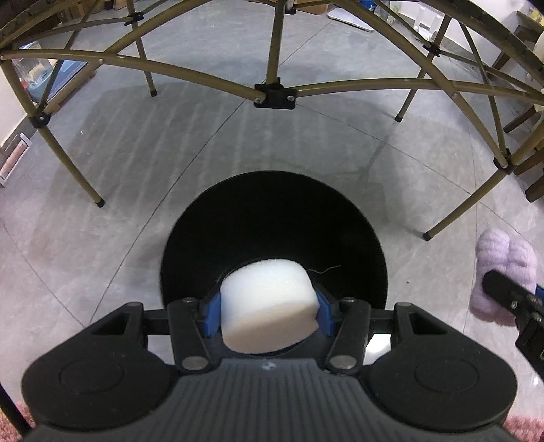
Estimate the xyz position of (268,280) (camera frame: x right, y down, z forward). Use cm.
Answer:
(-0.1, 2.5, 11.9)

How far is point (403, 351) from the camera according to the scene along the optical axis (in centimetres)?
5.9

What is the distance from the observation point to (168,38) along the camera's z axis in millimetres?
923

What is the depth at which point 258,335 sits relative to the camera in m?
0.117

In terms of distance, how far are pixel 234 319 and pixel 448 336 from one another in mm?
91

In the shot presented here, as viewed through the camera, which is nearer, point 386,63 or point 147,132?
point 147,132

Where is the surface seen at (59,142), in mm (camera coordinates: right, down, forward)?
(-742, -298, 628)

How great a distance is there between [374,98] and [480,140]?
0.555 metres

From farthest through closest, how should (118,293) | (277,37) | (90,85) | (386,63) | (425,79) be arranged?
1. (386,63)
2. (90,85)
3. (118,293)
4. (277,37)
5. (425,79)

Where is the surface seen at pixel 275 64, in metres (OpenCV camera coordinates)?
(0.007, -0.209, 0.279)

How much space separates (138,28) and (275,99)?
0.183 meters

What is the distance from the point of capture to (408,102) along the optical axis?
0.652m

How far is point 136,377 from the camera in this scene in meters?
0.049

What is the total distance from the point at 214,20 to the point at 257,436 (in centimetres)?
156.2

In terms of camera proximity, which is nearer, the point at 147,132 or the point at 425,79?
the point at 425,79

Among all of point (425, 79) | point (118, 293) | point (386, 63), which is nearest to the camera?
point (425, 79)

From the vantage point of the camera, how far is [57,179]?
568 millimetres

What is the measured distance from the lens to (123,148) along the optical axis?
24.39 inches

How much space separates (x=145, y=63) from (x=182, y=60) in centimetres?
81.2

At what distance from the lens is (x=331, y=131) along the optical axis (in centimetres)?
68.0

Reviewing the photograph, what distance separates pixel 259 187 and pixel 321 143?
43.9cm

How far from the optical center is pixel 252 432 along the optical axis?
0.121 feet

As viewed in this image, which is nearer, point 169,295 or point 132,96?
point 169,295
